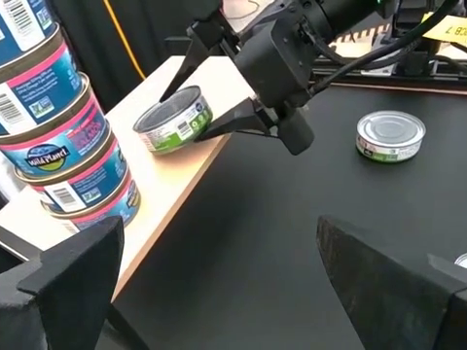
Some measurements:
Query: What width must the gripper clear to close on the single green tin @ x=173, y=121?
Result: 7.7 cm
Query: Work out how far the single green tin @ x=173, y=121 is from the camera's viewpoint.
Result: 31.3 cm
